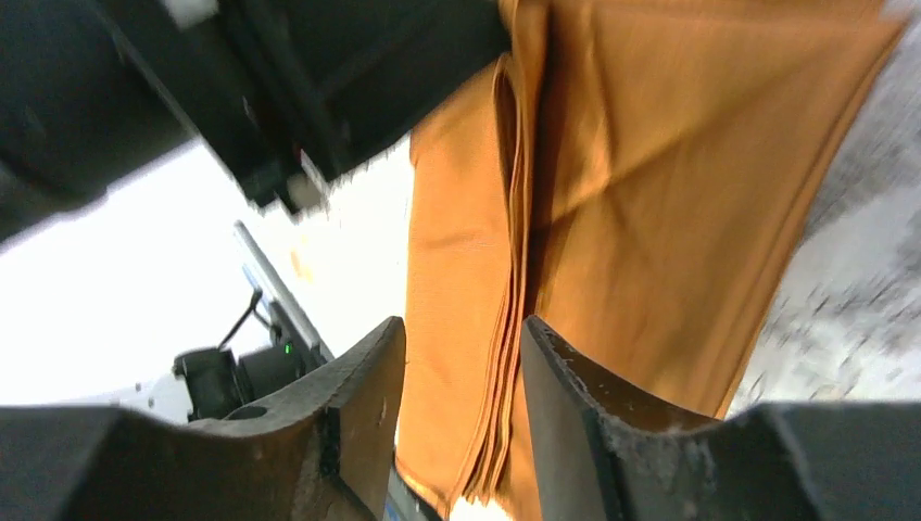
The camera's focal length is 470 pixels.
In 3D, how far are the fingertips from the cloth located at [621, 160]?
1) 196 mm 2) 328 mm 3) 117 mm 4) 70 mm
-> 4
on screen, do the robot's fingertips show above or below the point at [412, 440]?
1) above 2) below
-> 1
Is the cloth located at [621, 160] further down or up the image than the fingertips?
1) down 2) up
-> 2
